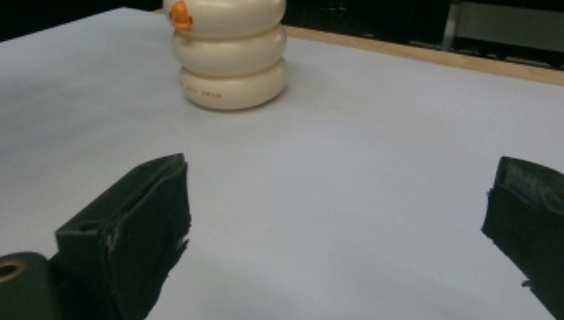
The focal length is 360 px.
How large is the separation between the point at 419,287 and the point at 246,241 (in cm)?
9.5

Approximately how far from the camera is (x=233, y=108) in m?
0.32

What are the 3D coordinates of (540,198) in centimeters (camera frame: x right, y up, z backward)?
(5.4, -0.8, -7.1)

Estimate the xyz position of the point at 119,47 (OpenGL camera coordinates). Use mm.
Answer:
(-211, 148, -476)

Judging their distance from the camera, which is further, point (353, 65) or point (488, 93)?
point (353, 65)

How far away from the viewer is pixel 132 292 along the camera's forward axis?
0.07m

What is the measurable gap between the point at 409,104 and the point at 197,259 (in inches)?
9.01

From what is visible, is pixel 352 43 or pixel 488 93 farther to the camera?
pixel 352 43

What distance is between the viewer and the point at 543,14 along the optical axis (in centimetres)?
133.3

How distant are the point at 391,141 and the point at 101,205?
240 millimetres

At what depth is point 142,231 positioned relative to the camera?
71 millimetres

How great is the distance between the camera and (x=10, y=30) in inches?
27.67

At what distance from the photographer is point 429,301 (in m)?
0.17

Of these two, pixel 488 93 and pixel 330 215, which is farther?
pixel 488 93

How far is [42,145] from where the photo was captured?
0.29 metres

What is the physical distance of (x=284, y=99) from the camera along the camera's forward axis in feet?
1.11

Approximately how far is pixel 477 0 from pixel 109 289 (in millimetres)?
1761

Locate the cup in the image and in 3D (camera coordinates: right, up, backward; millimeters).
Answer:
(226, 38), at (-43, 96, -283)
